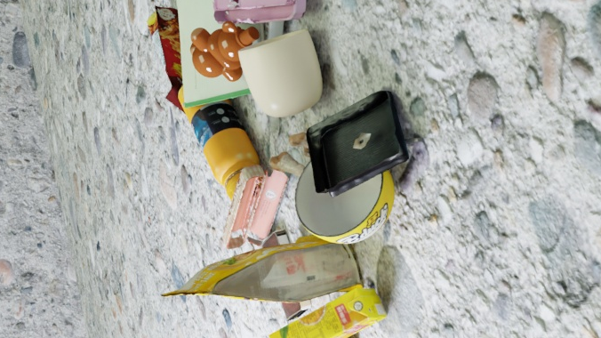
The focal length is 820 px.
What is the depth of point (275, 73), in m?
1.011
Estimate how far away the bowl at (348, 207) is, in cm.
94.3
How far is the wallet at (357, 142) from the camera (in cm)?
91.1
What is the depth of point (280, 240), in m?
1.218
